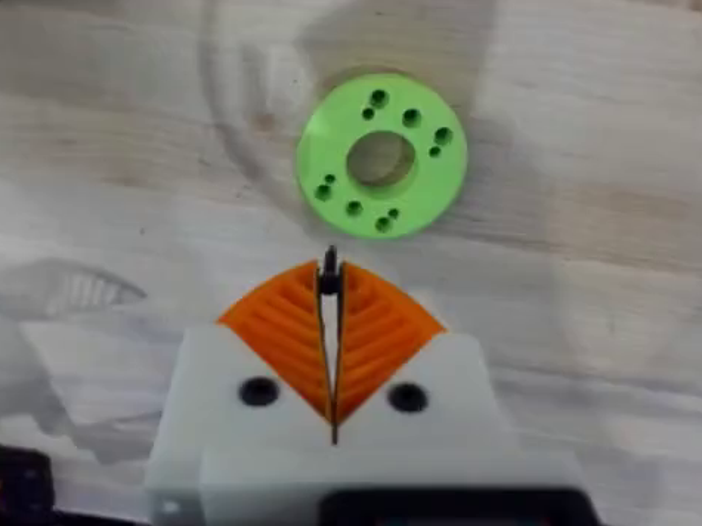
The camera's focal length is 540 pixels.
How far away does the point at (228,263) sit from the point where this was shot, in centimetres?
33.8 cm
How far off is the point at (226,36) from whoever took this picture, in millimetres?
273 mm
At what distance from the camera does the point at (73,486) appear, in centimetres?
44.0 cm
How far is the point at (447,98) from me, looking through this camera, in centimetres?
28.9 cm
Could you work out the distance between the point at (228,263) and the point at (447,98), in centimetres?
16.4 cm
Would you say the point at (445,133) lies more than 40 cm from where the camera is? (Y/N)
N
